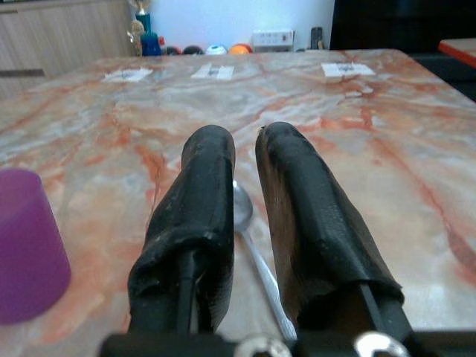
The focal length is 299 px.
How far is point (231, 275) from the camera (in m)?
0.077
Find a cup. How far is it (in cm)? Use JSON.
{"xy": [26, 238], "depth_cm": 17.6}
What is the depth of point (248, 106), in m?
0.516
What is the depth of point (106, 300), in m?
0.211
